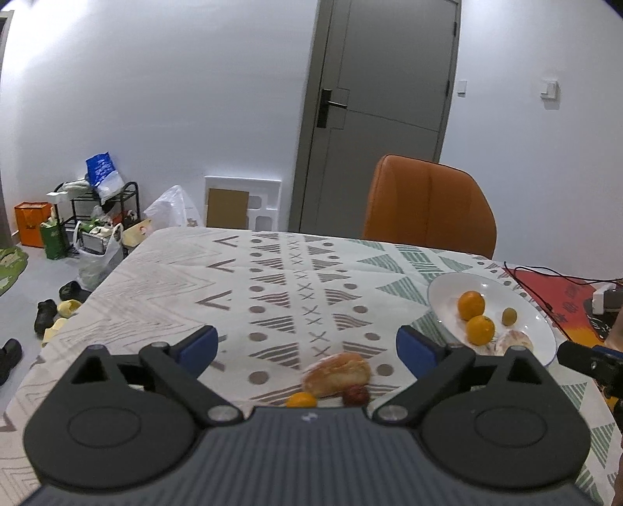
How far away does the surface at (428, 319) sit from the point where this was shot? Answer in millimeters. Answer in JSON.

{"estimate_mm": 349}

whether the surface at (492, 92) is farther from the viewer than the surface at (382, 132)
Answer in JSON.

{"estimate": false}

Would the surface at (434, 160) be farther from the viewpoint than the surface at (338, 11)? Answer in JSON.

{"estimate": true}

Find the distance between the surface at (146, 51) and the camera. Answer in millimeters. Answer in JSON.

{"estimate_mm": 1175}

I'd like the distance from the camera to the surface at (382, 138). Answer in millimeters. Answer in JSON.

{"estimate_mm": 1567}

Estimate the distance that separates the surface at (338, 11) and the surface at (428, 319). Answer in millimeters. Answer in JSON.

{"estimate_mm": 1707}

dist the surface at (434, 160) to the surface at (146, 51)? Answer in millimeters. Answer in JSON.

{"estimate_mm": 1914}

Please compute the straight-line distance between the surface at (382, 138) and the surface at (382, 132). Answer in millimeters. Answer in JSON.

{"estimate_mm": 41}

